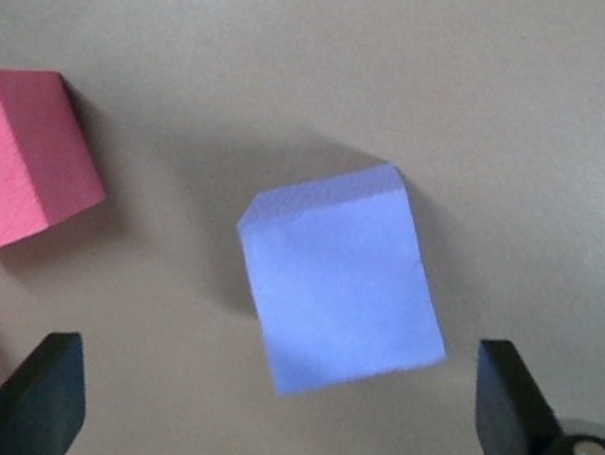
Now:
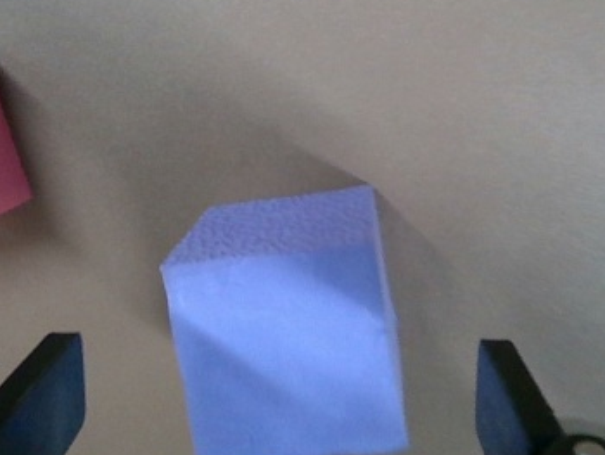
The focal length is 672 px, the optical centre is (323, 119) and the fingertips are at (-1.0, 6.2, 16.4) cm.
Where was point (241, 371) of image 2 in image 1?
[308, 304]
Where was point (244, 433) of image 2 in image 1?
[312, 359]
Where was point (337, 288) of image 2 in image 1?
[379, 231]
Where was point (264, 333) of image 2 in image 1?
[323, 271]
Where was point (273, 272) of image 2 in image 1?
[328, 223]
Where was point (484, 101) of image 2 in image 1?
[481, 88]
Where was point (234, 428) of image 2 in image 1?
[304, 356]
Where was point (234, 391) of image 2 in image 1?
[303, 323]
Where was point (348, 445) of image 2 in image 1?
[396, 362]
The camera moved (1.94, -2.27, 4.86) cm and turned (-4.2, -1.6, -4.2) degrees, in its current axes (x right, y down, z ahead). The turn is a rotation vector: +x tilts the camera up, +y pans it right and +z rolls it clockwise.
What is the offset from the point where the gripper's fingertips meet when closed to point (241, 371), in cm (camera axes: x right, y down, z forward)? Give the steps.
Same point in image 1: (308, 304)
Lens distortion: small
Corrected for the turn = (308, 304) rotated by (4.2, 1.6, 4.2) degrees = (315, 251)
Disparity in y = 251 − 371 = -120 px
Pixels from centre = 251 − 119 = 132 px
Depth = (focal length × move down − pixels from centre × move ahead) / disparity = (672 × (-2.27) − 132 × 4.86) / (-120) = (-1525.44 − 641.52) / (-120) = -2166.96 / (-120) = 18.1 cm
Right of the camera = (x − centre x) × depth / focal length = (241 − 323) × 18.1 / 672 = -2.2 cm
Down from the camera = (y − centre y) × depth / focal length = (371 − 119) × 18.1 / 672 = 6.8 cm
Offset = (right, down, depth) − fingertips = (-2.2, 6.8, 18.1) − (-1.0, 6.2, 16.4) = (-1.2, 0.6, 1.7) cm
Would closing now pinch that exact spot? no
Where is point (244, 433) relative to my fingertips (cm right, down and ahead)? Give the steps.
Same point in image 1: (312, 359)
Lens distortion: small
Corrected for the turn = (312, 359) rotated by (4.2, 1.6, 4.2) degrees = (315, 304)
Disparity in y = 304 − 433 = -129 px
Pixels from centre = 304 − 119 = 185 px
Depth = (focal length × move down − pixels from centre × move ahead) / disparity = (672 × (-2.27) − 185 × 4.86) / (-129) = (-1525.44 − 899.1) / (-129) = -2424.54 / (-129) = 18.8 cm
Right of the camera = (x − centre x) × depth / focal length = (244 − 323) × 18.8 / 672 = -2.2 cm
Down from the camera = (y − centre y) × depth / focal length = (433 − 119) × 18.8 / 672 = 8.8 cm
Offset = (right, down, depth) − fingertips = (-2.2, 8.8, 18.8) − (-1.0, 6.2, 16.4) = (-1.2, 2.6, 2.4) cm
Would closing now pinch that exact spot? no
